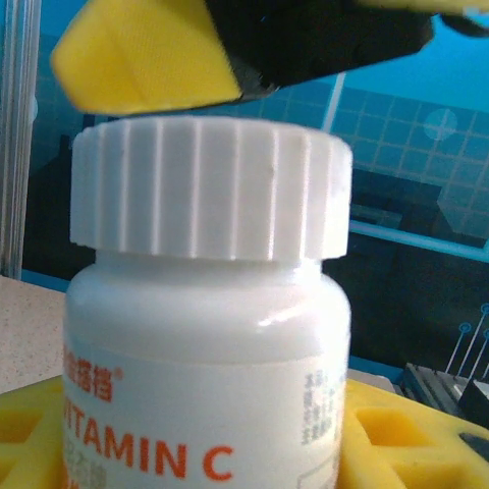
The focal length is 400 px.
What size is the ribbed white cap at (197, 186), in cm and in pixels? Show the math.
Physical size: about 3.6 cm
Edge pixels: (72, 182), (349, 193)
Size in the image = sqrt((349 - 72)^2 + (193 - 182)^2) = 277 px
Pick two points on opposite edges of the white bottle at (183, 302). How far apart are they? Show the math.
Physical size: about 3.9 cm
Edge pixels: (66, 301), (347, 305)
Size in the image = sqrt((347 - 66)^2 + (305 - 301)^2) = 281 px
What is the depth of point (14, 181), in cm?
68.8
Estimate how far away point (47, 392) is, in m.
0.076
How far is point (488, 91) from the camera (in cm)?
53.8
